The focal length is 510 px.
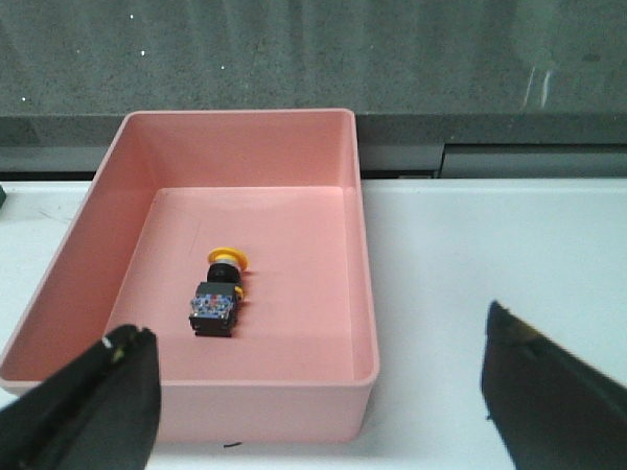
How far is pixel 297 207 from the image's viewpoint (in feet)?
1.875

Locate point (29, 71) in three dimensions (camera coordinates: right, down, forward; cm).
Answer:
(-34.6, -20.0, 62.2)

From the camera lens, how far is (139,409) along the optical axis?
105 mm

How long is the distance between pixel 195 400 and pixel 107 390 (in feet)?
0.827

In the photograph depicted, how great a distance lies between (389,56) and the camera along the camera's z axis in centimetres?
63.8

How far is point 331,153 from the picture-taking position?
0.566m

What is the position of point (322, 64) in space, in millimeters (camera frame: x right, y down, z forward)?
(11, -210, 627)

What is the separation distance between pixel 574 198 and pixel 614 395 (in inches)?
21.87

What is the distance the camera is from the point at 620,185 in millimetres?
590

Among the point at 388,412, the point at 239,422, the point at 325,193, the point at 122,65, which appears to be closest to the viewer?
the point at 239,422

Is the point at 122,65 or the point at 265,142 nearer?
the point at 265,142

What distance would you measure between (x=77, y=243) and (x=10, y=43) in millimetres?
430

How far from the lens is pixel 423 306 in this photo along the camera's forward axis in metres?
0.476

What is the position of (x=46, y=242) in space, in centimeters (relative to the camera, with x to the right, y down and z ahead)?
(-28.2, 0.8, 54.4)

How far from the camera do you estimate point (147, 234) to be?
0.544 metres

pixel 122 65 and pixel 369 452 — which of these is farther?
pixel 122 65

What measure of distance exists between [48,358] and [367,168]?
1.261ft

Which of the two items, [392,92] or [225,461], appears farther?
[392,92]

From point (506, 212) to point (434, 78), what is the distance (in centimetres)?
17.4

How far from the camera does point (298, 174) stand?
1.921 ft

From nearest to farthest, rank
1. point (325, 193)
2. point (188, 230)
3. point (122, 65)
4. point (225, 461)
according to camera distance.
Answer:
point (225, 461) < point (188, 230) < point (325, 193) < point (122, 65)

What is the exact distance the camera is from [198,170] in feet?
1.896

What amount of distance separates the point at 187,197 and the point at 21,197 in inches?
7.68
